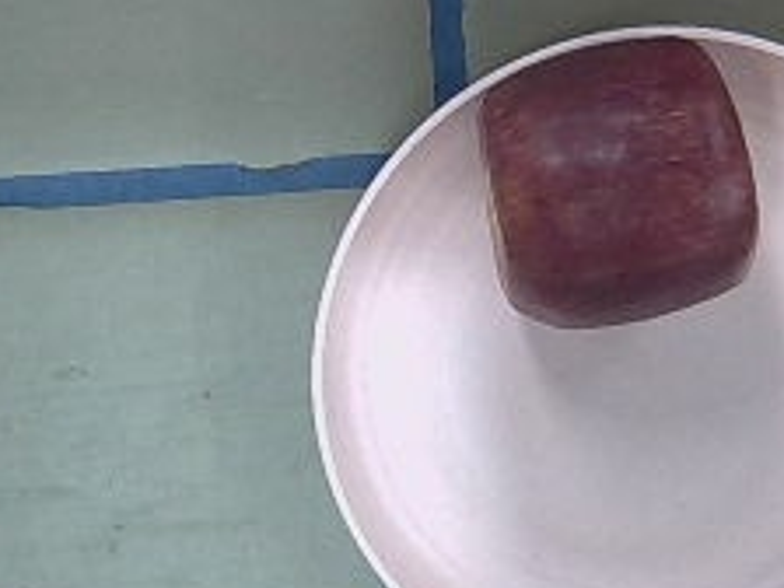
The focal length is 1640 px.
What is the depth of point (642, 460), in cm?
49.0
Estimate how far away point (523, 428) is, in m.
0.49
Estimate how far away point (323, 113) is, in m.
0.47
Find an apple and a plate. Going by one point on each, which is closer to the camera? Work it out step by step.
Apple: pixel (621, 176), depth ≈ 39.7 cm
Plate: pixel (659, 512), depth ≈ 49.3 cm
Comparison: 39.7 < 49.3
Closer to the camera: apple
